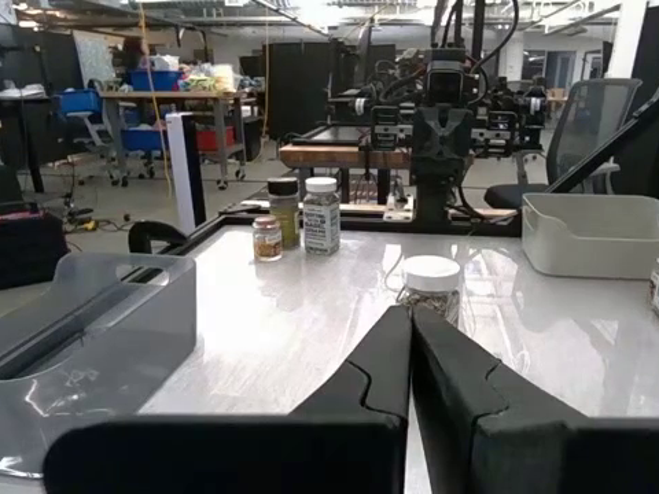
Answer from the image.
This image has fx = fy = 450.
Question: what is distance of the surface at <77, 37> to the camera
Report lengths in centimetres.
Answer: 404.9

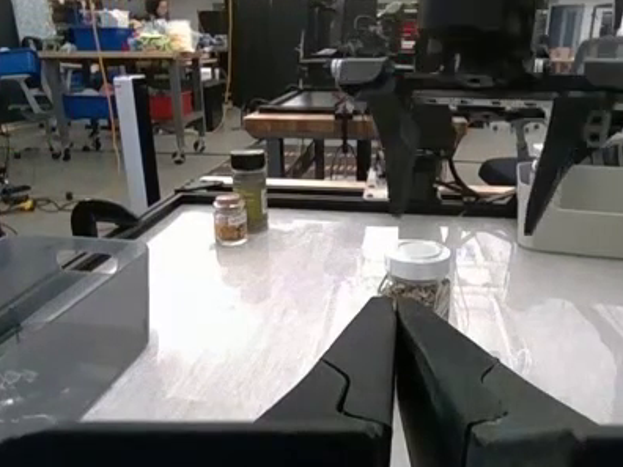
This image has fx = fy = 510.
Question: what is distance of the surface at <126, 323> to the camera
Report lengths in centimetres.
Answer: 39.7

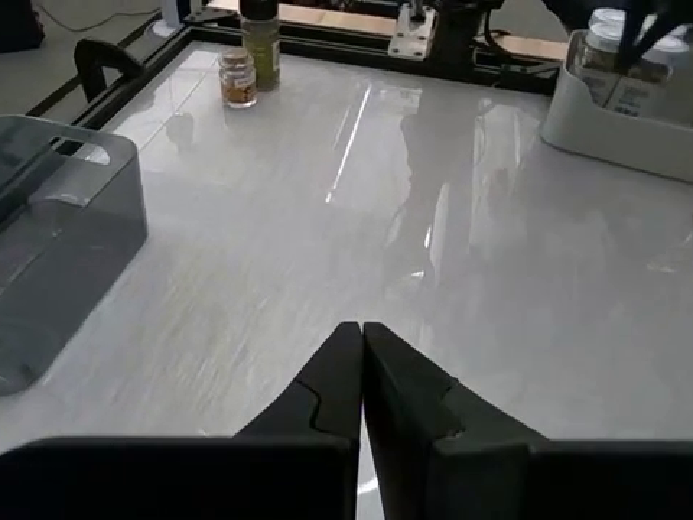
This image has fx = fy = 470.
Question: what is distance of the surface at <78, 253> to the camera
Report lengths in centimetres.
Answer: 30.6

